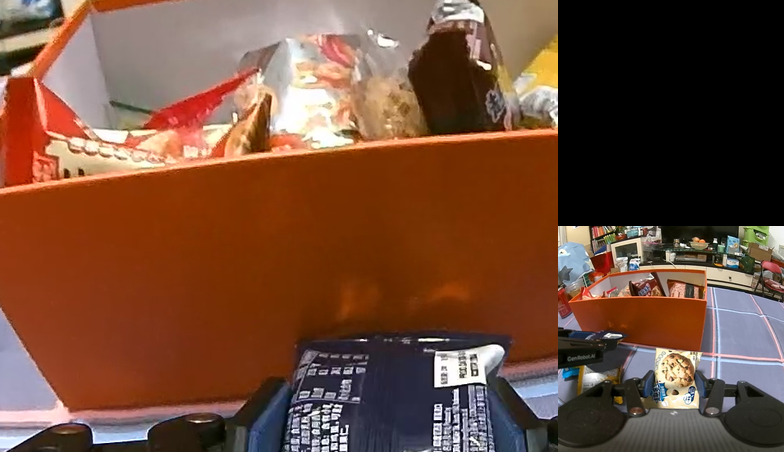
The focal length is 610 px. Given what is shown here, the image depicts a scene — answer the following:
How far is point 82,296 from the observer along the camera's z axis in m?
0.18

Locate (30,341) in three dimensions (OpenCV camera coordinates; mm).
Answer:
(-86, 38, 194)

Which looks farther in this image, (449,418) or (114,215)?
(114,215)

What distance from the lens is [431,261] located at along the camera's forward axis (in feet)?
0.57

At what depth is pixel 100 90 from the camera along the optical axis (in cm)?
30.6

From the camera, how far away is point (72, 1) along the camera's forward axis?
1422 mm

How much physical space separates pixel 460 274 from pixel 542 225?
29mm

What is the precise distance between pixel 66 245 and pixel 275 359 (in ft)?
0.26

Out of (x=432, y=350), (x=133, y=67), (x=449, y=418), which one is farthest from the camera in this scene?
(x=133, y=67)

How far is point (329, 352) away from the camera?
0.500ft

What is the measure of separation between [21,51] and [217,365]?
5.034 ft

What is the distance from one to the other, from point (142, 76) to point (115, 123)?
0.03 meters

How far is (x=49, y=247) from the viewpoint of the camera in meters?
0.17

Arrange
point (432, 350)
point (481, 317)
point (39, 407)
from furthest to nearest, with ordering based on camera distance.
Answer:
point (39, 407) → point (481, 317) → point (432, 350)

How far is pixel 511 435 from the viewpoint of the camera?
0.351 feet

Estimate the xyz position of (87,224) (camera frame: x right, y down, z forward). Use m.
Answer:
(-0.052, -0.001, 0.162)

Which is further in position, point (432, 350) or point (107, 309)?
point (107, 309)

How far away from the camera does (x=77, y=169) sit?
0.18 meters

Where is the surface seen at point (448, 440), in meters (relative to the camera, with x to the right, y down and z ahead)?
(0.035, 0.046, 0.121)

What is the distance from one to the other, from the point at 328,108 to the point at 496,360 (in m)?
0.12

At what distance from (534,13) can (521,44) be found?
0.063ft

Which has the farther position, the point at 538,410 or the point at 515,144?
the point at 538,410

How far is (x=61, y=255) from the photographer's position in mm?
169
